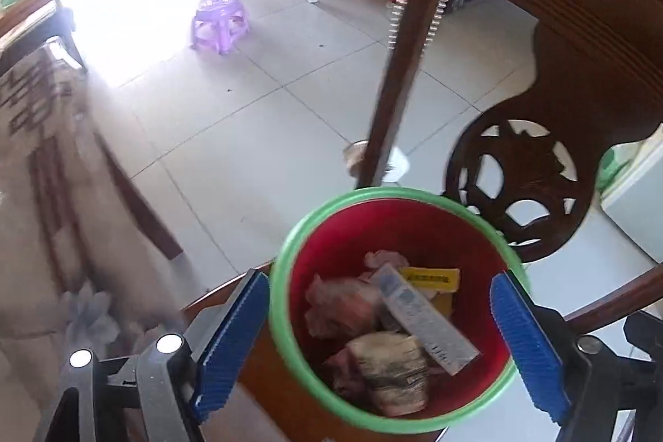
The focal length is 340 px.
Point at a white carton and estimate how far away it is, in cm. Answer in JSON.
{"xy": [425, 327], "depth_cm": 33.2}
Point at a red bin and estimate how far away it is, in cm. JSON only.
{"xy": [291, 286], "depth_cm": 28.9}
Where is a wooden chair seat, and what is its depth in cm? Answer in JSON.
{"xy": [319, 436], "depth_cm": 39.4}
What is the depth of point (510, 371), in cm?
26.0
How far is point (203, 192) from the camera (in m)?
1.039
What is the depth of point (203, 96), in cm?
127.4
